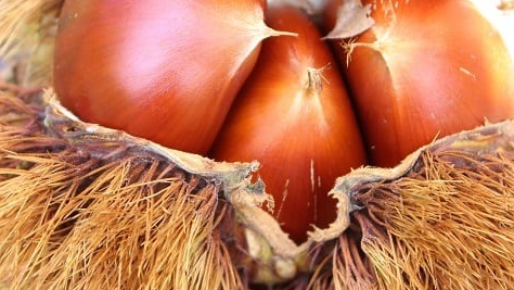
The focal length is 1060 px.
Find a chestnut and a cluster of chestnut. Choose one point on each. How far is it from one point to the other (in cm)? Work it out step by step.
Chestnut: pixel (294, 124), depth ≈ 12.4 cm
Cluster of chestnut: pixel (271, 65), depth ≈ 12.9 cm
Gap across the image ≈ 0.7 cm
Depth gap = 12.9 - 12.4 = 0.5 cm
Straight-line distance = sqrt(gap across the image^2 + depth gap^2) = sqrt(0.7^2 + 0.5^2) = 0.9 cm
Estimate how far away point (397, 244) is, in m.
0.12
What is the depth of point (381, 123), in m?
0.13
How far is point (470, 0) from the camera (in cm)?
13.5
